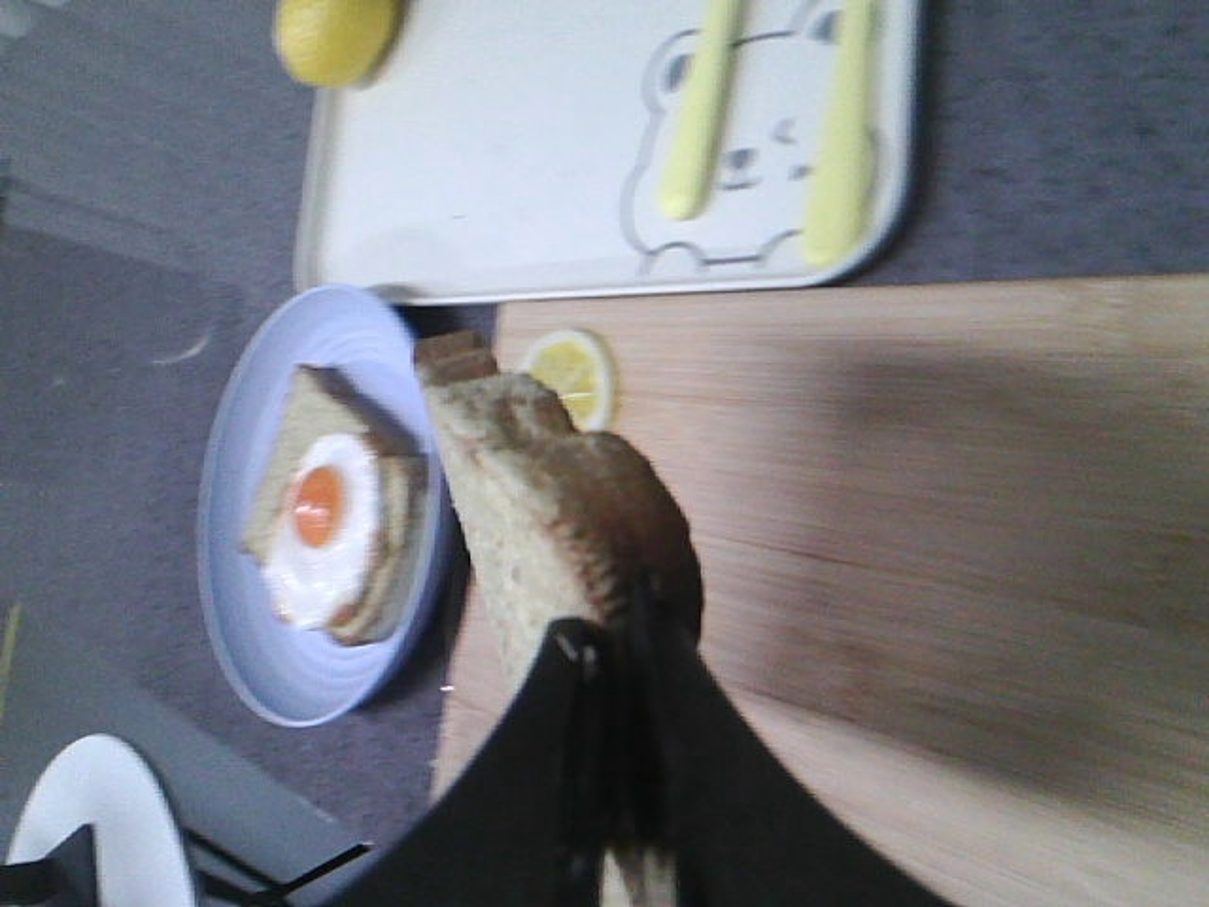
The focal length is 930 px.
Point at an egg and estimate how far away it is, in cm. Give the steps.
Position in the image: (329, 524)
Endpoints: (299, 627), (357, 435)
Size in pixels = sqrt((357 - 299)^2 + (627 - 435)^2) = 201 px
True size: about 9.7 cm
Distance from the camera = focal length * true size / size in pixels = 930 * 9.7 / 201 = 44.9 cm
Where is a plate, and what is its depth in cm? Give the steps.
Position in the image: (295, 675)
Endpoints: (324, 286), (324, 720)
Size in pixels = 720 - 286 = 434 px
True size: about 21.8 cm
Distance from the camera = focal length * true size / size in pixels = 930 * 21.8 / 434 = 46.7 cm
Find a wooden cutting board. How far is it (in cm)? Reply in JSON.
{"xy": [941, 486], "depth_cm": 26.3}
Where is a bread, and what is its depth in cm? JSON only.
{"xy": [325, 405], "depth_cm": 48.0}
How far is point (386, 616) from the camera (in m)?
0.432
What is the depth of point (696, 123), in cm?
35.9
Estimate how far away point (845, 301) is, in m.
0.294
